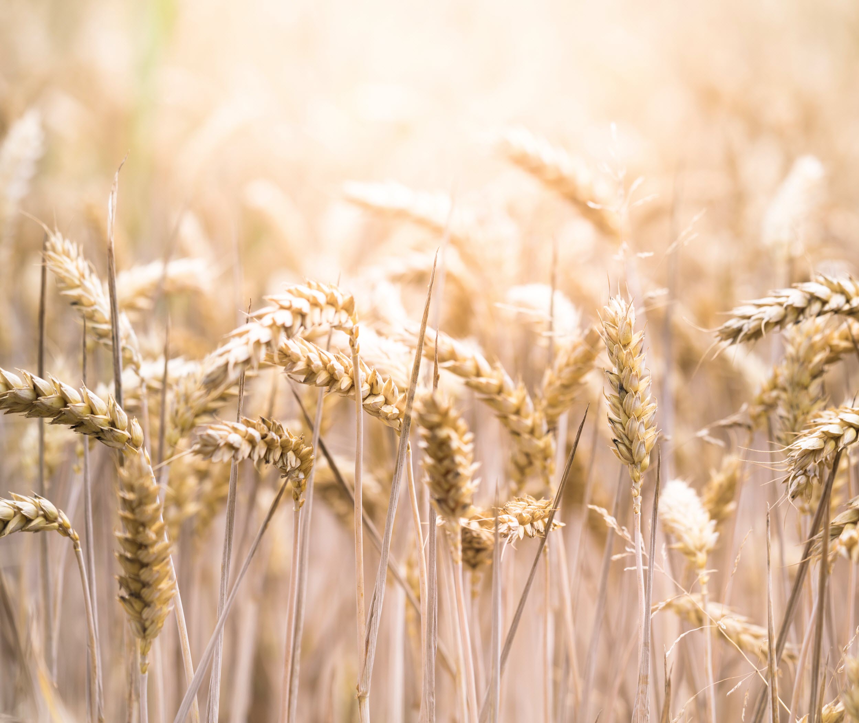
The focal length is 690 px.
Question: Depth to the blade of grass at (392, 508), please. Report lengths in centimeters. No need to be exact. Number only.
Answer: 26

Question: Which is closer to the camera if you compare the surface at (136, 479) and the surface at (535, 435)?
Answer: surface at (136, 479)

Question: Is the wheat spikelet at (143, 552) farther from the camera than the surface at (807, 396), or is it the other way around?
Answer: surface at (807, 396)

